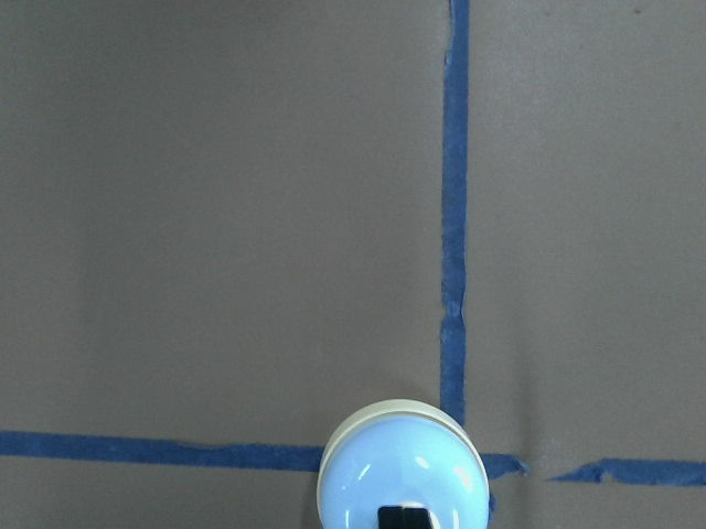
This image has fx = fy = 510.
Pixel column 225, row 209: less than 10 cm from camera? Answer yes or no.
no
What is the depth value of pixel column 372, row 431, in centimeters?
about 18 cm
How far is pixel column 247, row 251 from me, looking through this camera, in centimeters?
about 21 cm
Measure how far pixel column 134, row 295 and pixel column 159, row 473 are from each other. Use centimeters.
about 7 cm
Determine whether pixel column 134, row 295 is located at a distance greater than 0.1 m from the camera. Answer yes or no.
yes
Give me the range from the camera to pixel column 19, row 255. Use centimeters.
about 21 cm
